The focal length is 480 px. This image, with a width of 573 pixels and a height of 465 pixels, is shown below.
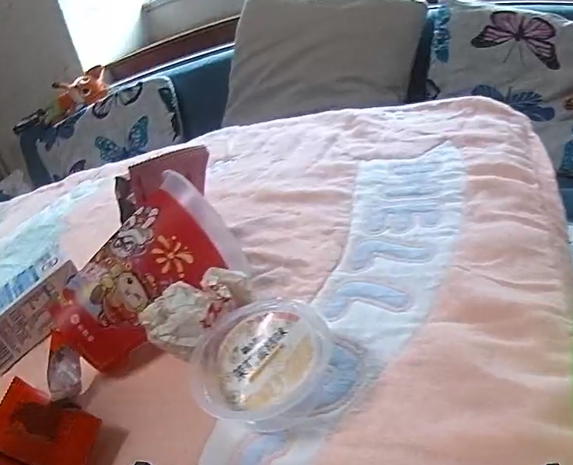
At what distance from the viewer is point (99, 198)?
60.5cm

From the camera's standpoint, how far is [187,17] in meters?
1.994

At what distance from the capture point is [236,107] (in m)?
1.305

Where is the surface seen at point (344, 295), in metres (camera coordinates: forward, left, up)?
(0.285, -0.035, -0.038)

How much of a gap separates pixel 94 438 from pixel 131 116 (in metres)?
1.332

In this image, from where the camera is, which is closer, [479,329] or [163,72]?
[479,329]

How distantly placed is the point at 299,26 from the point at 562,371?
1.177 m

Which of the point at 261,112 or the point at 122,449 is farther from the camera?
the point at 261,112

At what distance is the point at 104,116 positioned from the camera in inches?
56.40

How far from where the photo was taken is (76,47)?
1.602 m

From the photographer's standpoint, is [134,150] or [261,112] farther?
[134,150]

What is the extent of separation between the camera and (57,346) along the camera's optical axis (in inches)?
10.28

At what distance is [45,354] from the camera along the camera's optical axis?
1.085 feet

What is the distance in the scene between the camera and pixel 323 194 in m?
0.406

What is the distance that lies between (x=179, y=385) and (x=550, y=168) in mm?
352

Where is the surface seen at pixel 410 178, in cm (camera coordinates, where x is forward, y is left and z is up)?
(39.7, -10.3, 4.8)

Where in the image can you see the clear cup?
[266, 364]

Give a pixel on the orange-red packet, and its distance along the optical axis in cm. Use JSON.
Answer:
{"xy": [33, 449], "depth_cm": 22.0}

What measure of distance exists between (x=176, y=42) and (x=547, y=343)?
5.901 ft
